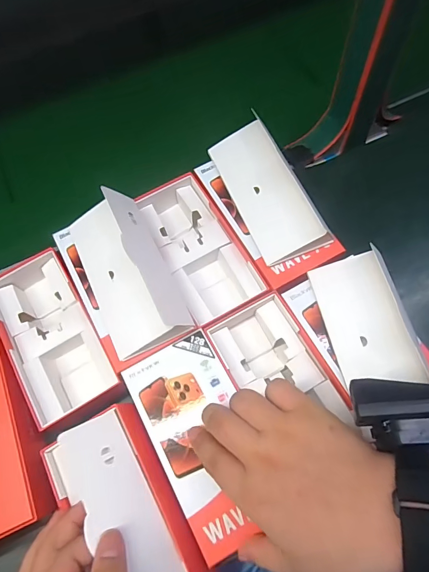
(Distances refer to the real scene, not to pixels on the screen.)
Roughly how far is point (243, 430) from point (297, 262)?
19.0cm

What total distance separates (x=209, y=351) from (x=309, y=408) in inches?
4.70

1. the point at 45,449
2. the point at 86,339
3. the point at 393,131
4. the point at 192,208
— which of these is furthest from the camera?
the point at 393,131

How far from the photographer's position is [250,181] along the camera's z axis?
416 mm

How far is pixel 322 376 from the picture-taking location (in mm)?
366

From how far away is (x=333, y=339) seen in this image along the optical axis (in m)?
0.36

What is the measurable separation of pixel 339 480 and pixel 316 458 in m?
0.02

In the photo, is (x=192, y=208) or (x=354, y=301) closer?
(x=354, y=301)

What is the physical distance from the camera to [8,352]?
15.02 inches

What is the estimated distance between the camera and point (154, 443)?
0.34 m

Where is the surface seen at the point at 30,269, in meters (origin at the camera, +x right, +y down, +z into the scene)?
(-0.223, -0.020, 0.453)

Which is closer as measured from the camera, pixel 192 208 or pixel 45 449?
pixel 45 449

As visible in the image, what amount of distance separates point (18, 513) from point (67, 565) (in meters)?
0.09

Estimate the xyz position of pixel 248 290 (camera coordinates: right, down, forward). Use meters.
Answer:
(0.038, 0.005, 0.407)

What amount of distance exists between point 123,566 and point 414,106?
0.63 meters

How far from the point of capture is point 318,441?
257mm

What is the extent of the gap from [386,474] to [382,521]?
0.03m

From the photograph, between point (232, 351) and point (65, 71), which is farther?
point (65, 71)

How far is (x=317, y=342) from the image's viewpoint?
14.29 inches

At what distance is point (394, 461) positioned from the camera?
9.22 inches

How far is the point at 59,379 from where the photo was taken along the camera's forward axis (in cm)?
41.0

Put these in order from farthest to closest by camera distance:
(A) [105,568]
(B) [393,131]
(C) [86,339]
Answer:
1. (B) [393,131]
2. (C) [86,339]
3. (A) [105,568]

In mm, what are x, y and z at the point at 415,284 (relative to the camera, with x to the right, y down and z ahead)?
(236, -1, 436)
